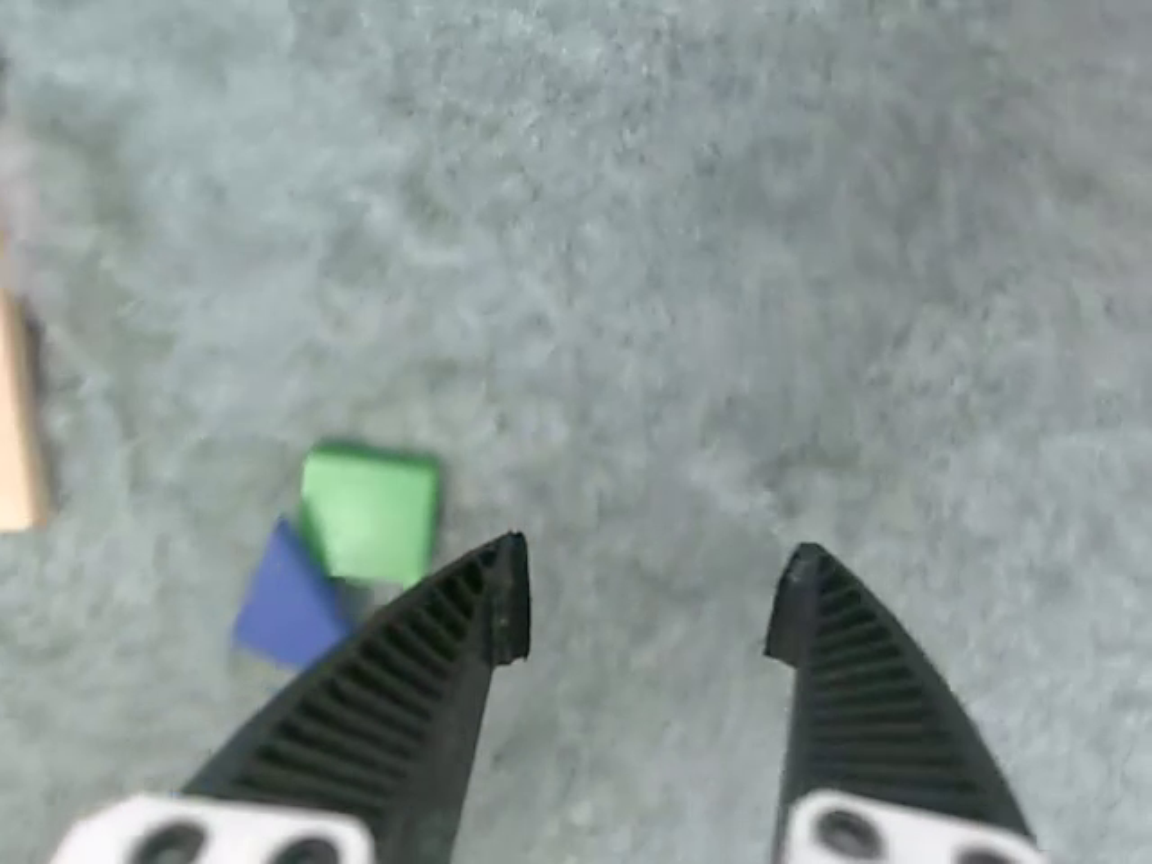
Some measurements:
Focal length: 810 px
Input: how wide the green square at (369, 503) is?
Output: 3.7 centimetres
